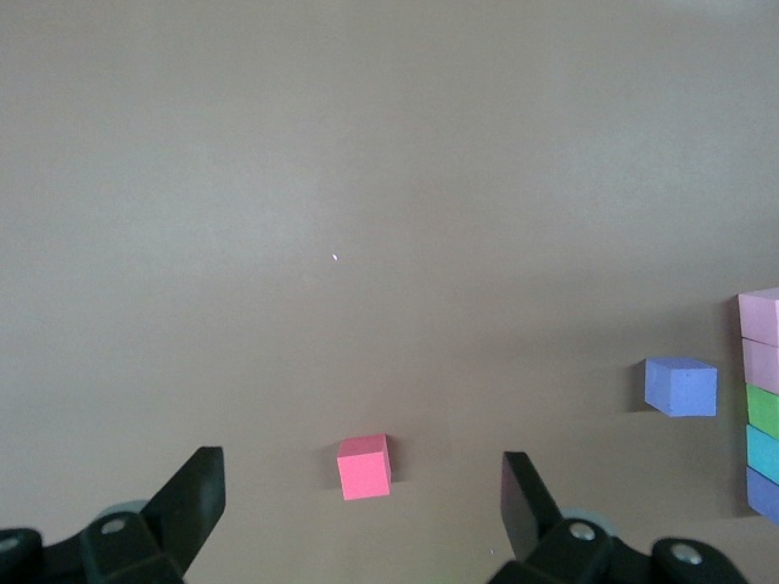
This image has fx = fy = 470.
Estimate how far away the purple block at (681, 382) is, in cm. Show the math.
Real size ≈ 7.7 cm
Opposite edges: (681, 358), (681, 416)
Size in pixels = 416 − 358 = 58 px
Depth = focal length × real size ÷ size in pixels = 470 × 7.7 ÷ 58 = 62.4 cm
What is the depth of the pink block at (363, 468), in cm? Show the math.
Real size ≈ 7.7 cm
Opposite edges: (360, 437), (367, 497)
Size in pixels = √((367 − 360)² + (497 − 437)²) = 60 px
Depth = focal length × real size ÷ size in pixels = 470 × 7.7 ÷ 60 = 60.3 cm
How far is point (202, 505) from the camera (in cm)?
13.4
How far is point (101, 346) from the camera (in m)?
0.648
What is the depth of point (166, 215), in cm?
62.6
